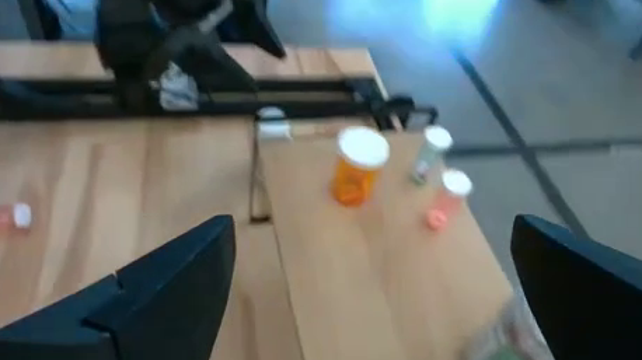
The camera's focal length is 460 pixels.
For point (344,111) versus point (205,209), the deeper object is point (344,111).
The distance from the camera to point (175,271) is 7.8 cm.
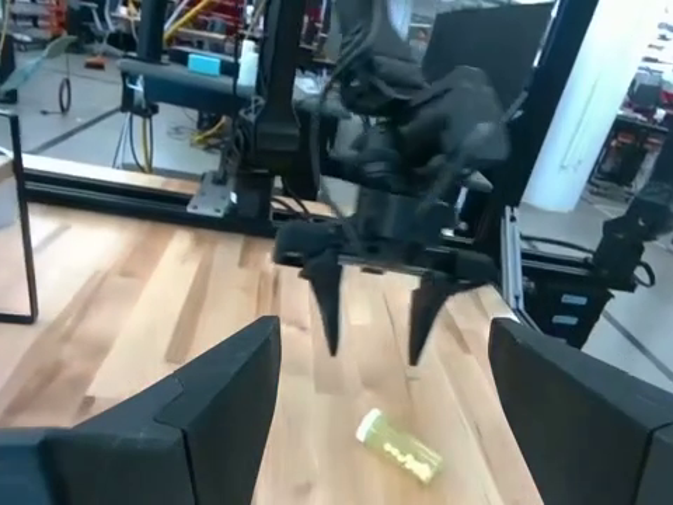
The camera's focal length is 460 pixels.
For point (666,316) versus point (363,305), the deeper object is point (666,316).
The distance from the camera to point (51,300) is 42.1 cm.
